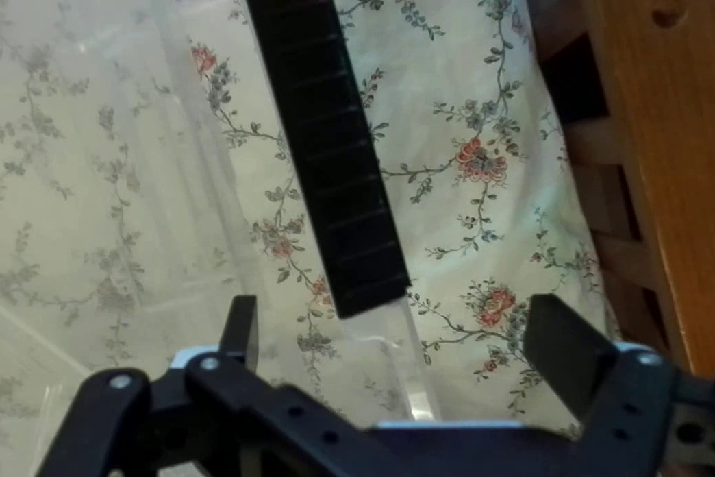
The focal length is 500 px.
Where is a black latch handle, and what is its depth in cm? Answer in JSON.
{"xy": [331, 164], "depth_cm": 16.0}
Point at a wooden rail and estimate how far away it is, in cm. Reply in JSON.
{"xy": [666, 171], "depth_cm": 34.4}
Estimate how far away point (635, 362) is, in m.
0.12
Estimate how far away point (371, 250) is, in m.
0.16
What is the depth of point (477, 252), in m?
0.42
